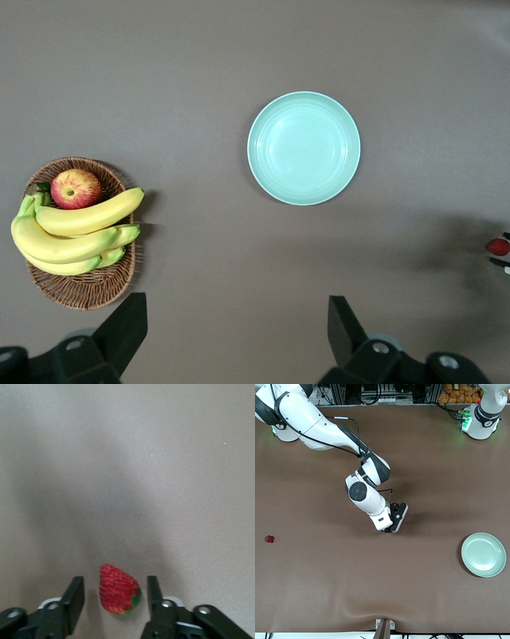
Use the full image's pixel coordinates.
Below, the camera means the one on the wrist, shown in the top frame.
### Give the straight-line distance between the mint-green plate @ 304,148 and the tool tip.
43.4 centimetres.

